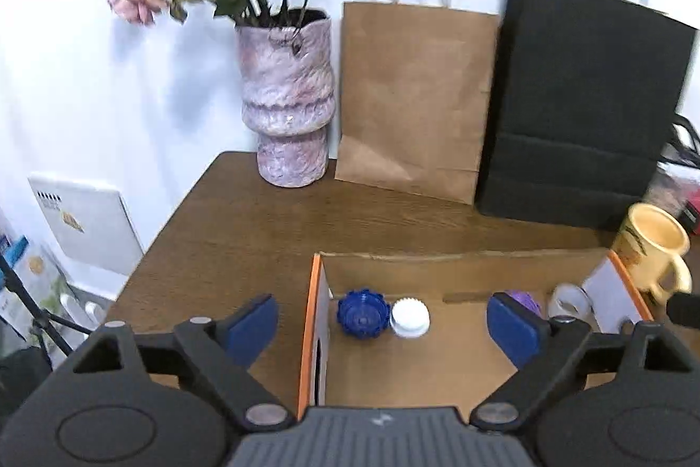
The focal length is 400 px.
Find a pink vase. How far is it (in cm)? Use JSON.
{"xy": [287, 72], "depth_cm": 45.1}
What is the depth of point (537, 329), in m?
0.102
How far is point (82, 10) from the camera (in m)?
0.516
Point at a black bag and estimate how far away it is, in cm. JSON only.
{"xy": [589, 70], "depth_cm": 41.0}
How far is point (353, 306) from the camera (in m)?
0.383
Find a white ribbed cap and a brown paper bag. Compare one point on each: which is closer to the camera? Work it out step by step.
White ribbed cap: pixel (410, 316), depth ≈ 38.4 cm
Brown paper bag: pixel (416, 67), depth ≈ 49.0 cm
Compare the depths: 38.4 < 49.0
Answer: white ribbed cap
